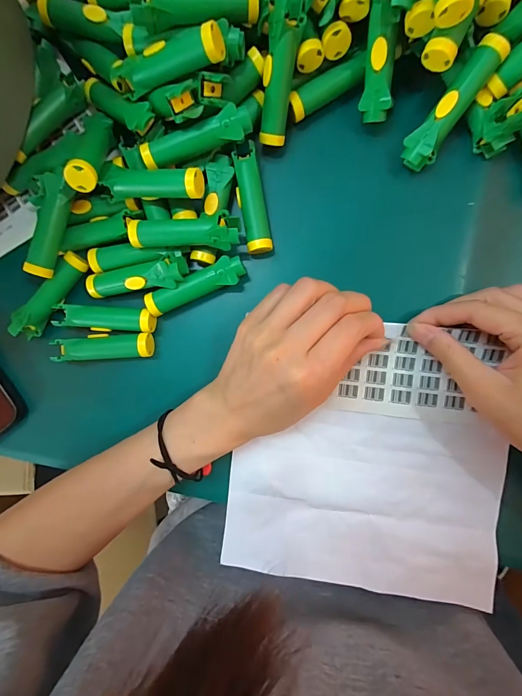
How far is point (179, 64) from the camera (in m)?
0.216
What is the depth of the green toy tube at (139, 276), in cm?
26.6
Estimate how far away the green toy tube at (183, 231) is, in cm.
25.4
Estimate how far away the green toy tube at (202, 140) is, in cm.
24.9
